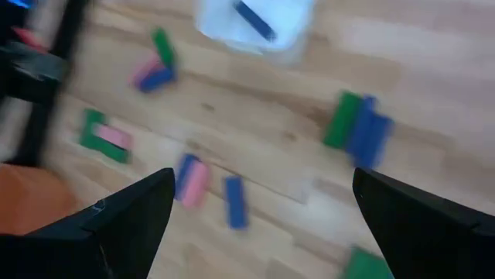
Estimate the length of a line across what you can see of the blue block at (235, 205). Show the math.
True size ≈ 7.6 cm
Opposite edges: (232, 176), (238, 229)
Apparent size = √((238 - 232)² + (229 - 176)²) = 53 px
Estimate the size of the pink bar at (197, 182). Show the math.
True size ≈ 7.3 cm
Opposite edges: (188, 207), (204, 164)
Apparent size = √((204 - 188)² + (207 - 164)²) = 46 px
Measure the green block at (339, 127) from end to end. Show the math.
True size ≈ 7.3 cm
Opposite edges: (332, 146), (353, 93)
Apparent size = √((353 - 332)² + (146 - 93)²) = 57 px
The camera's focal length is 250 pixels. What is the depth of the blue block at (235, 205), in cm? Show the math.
Distance from the camera = focal length · true size / apparent size = 250 · 7.6 / 53 = 35.8 cm
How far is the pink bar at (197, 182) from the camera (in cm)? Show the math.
Distance from the camera = focal length · true size / apparent size = 250 · 7.3 / 46 = 39.7 cm
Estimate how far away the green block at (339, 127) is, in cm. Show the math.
Distance from the camera = focal length · true size / apparent size = 250 · 7.3 / 57 = 32.0 cm
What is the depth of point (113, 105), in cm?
49.4
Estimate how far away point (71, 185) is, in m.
0.520
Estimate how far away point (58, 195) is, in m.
0.484
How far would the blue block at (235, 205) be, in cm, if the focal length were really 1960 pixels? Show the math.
Distance from the camera = focal length · true size / apparent size = 1960 · 7.6 / 53 = 281.1 cm
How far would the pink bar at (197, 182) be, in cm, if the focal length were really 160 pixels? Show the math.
Distance from the camera = focal length · true size / apparent size = 160 · 7.3 / 46 = 25.4 cm
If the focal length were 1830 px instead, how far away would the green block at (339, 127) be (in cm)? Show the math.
Distance from the camera = focal length · true size / apparent size = 1830 · 7.3 / 57 = 234.4 cm
